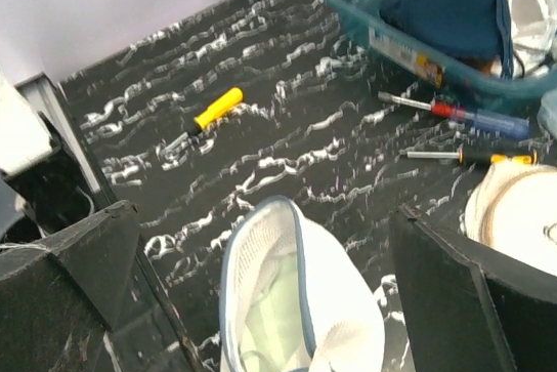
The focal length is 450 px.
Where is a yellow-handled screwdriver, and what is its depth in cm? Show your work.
Position in the image: (224, 104)
Endpoints: (161, 152), (241, 91)
Size in pixels = √((241 − 161)² + (152 − 91)²) = 101 px
Physical size ≈ 14.2 cm
Distance from the camera = focal length × physical size ÷ size in pixels = 450 × 14.2 ÷ 101 = 63.3 cm
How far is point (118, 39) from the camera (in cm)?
75.6
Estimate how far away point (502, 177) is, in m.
0.498
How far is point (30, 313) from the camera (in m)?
0.084
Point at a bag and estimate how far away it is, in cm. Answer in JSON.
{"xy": [282, 326], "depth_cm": 42.3}
